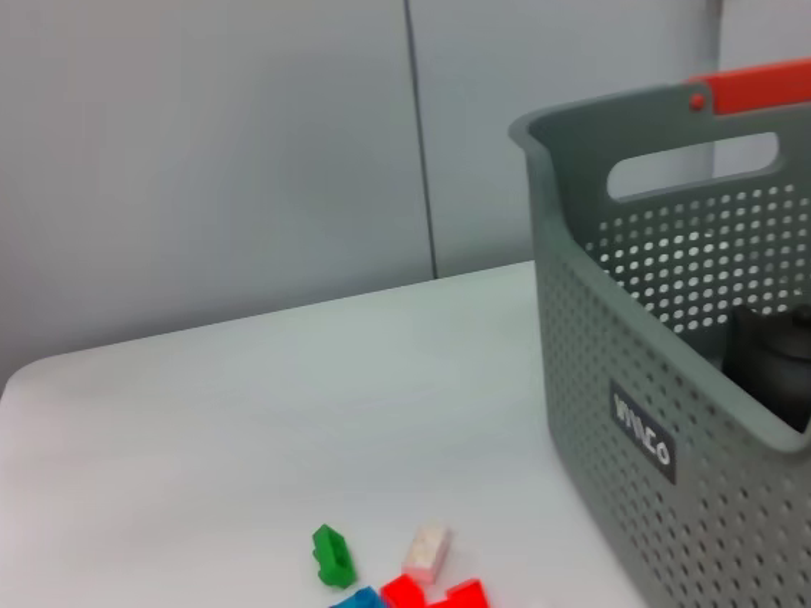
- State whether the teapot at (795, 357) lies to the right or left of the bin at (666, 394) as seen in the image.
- Right.
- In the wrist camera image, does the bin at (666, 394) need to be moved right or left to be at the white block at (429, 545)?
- Left.
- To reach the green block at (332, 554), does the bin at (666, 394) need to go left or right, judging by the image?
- Left.
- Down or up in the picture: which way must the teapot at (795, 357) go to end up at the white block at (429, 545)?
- Down.
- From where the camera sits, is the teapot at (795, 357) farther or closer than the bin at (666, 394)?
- Farther.
